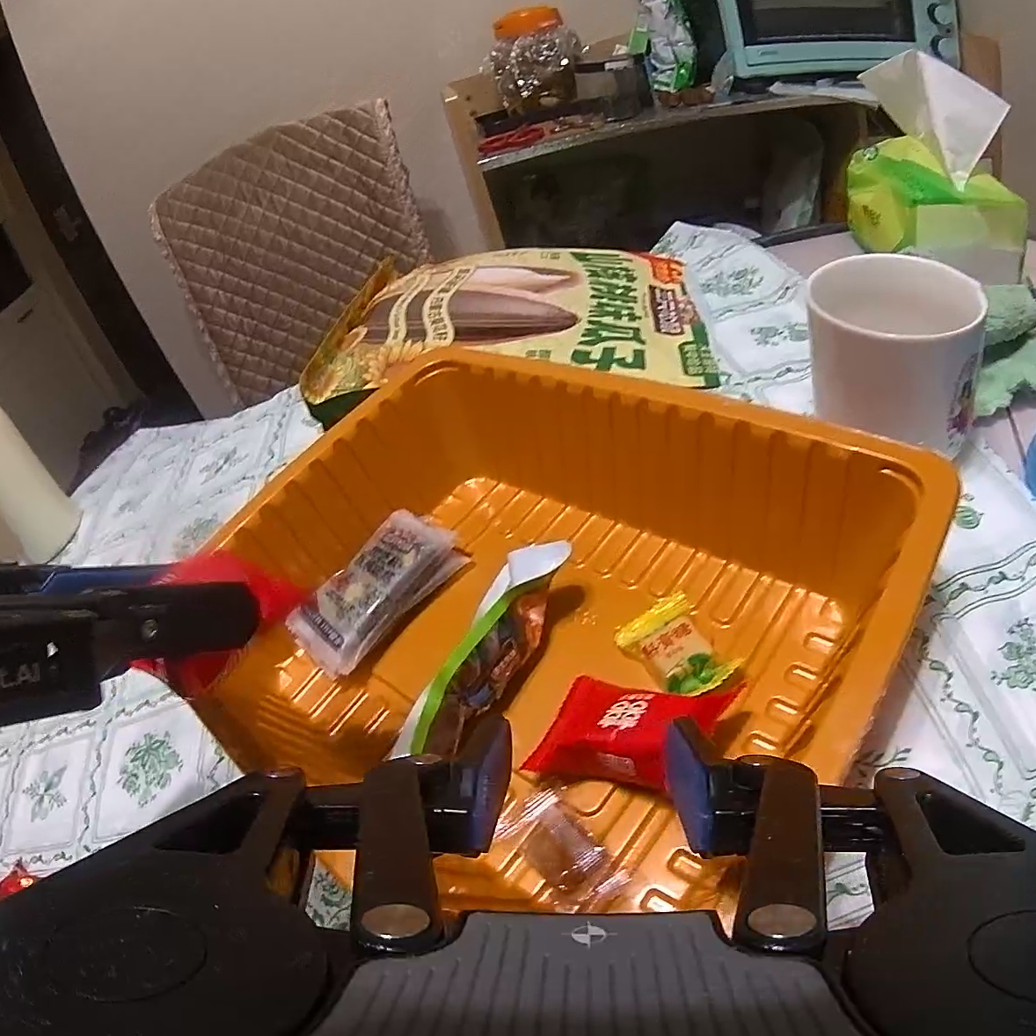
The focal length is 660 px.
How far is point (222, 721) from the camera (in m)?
0.20
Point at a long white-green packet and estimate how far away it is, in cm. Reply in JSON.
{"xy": [482, 662], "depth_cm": 23.9}
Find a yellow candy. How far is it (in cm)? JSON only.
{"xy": [679, 650], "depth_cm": 23.9}
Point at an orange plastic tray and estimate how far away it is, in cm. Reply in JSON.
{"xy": [679, 424], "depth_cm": 25.5}
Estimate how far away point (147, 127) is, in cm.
81.2
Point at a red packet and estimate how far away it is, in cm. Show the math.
Pixel: (624, 725)
Edges: (632, 688), (632, 788)
Apparent span = 788 - 688 = 100 px
Actual span: about 3.4 cm
Distance from the camera = focal length * actual span / apparent span = 660 * 3.4 / 100 = 22.4 cm
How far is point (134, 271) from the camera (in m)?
1.00
